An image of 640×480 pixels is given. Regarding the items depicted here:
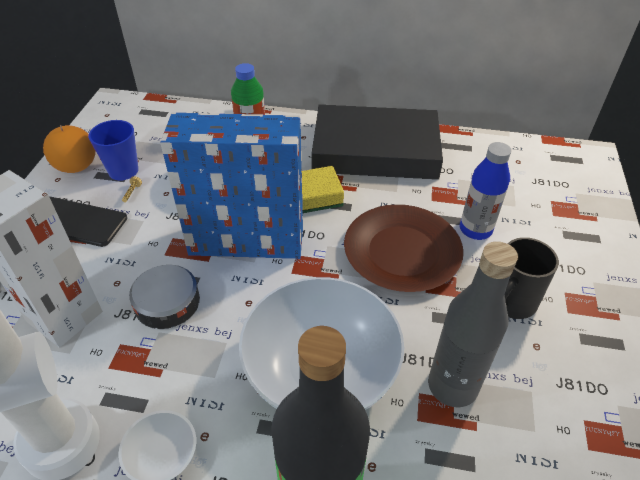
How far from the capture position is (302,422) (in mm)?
392

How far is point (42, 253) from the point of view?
60.9 cm

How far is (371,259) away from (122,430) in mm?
384

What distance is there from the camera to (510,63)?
1.078 metres

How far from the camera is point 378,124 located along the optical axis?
0.953 metres

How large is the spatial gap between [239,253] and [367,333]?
222 millimetres

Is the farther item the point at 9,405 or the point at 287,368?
the point at 287,368

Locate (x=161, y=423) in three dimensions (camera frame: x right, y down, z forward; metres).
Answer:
(-0.175, 0.203, 0.619)

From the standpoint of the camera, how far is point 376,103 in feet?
3.917

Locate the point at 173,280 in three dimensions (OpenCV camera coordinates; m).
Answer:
(-0.189, 0.052, 0.725)

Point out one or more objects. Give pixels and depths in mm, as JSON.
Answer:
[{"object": "bowl", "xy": [321, 307], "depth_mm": 714}, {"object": "bottle", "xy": [473, 329], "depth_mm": 540}]

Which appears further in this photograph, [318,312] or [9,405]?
[318,312]

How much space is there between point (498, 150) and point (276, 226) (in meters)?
0.308

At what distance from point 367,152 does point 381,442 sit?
18.17 inches

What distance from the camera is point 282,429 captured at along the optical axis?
1.351 feet

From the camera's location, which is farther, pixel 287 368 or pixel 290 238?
pixel 290 238

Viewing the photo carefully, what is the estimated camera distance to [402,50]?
109.8 centimetres

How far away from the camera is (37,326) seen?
2.278 feet
